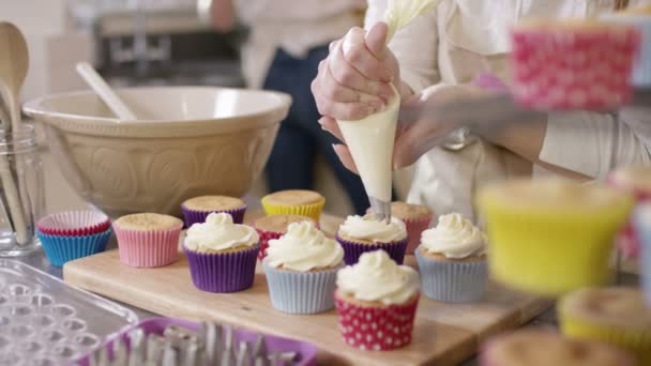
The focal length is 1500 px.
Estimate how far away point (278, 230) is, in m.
1.51
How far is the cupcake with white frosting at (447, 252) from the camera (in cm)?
139.9
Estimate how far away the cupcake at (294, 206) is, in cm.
160.4
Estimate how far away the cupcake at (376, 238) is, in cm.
145.7
